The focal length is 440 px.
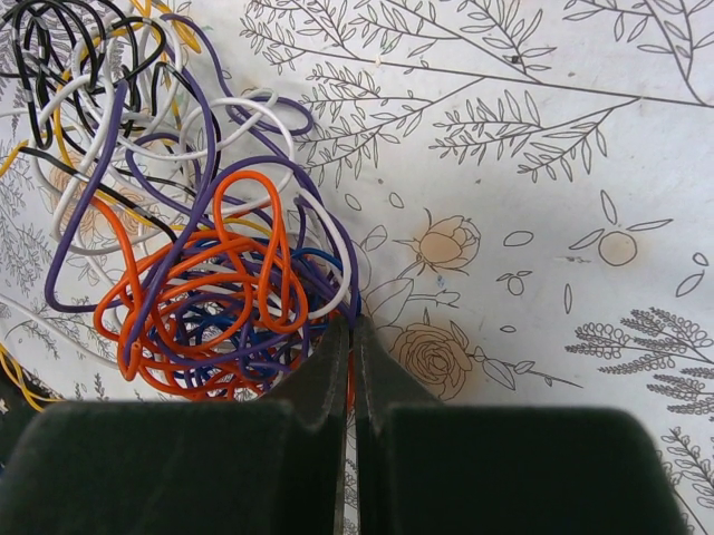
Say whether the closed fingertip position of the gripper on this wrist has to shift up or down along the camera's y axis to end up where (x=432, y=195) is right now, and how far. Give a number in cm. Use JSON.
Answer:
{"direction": "up", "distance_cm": 4.3}

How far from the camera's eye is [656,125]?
110 millimetres

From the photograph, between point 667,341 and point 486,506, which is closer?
point 486,506

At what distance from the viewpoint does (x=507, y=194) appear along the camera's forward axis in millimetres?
128

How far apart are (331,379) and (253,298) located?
0.145 ft

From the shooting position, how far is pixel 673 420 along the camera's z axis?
0.12 m

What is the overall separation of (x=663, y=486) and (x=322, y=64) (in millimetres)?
148

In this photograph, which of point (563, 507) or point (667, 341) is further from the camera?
point (667, 341)

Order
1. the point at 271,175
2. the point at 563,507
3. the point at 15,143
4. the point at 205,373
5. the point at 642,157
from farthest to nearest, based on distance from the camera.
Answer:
the point at 15,143 → the point at 271,175 → the point at 205,373 → the point at 642,157 → the point at 563,507

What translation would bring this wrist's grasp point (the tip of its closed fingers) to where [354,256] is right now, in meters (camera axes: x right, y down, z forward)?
(0.000, -0.024, -0.012)

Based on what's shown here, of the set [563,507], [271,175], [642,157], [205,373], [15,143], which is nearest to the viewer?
[563,507]

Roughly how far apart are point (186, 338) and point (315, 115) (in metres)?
0.09

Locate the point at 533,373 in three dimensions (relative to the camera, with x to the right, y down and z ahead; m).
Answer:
(0.053, 0.031, 0.131)

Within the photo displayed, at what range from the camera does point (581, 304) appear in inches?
4.84

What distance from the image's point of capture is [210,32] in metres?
0.17

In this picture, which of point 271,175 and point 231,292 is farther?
point 271,175

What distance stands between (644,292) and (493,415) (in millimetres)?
106

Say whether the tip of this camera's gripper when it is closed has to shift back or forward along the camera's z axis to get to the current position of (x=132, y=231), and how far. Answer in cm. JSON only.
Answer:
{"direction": "forward", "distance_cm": 4.8}

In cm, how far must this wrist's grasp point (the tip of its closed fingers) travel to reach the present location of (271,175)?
6.2

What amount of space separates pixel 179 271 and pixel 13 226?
0.612 ft

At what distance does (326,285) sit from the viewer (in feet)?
0.45

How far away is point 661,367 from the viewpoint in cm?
11.7

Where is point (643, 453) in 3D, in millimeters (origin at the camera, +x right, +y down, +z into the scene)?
(21, 13, 32)

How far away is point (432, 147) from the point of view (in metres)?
0.14

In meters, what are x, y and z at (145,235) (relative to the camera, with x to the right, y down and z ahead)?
(-0.093, -0.016, 0.191)

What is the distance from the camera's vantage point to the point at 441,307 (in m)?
0.14

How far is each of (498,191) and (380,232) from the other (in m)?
0.04
